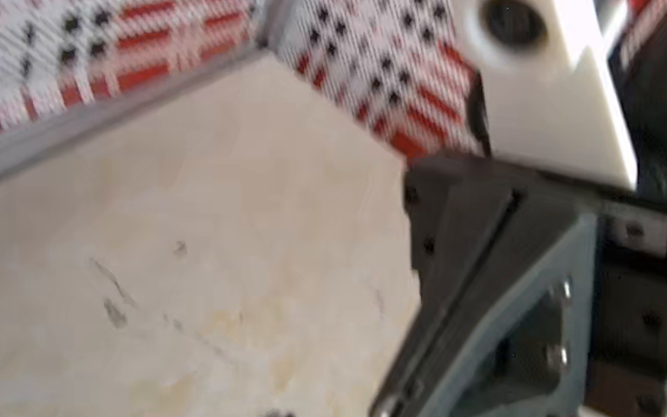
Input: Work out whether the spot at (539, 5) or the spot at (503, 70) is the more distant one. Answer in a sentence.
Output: The spot at (503, 70) is deeper.
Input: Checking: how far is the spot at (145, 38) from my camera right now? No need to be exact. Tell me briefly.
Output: Looks like 0.67m.
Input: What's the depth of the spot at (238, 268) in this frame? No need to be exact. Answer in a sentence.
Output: The depth is 0.56m.
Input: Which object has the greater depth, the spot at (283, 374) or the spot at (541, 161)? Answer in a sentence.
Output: I'd go with the spot at (283, 374).
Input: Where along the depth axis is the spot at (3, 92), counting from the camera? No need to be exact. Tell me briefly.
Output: Roughly 0.58m from the viewpoint.
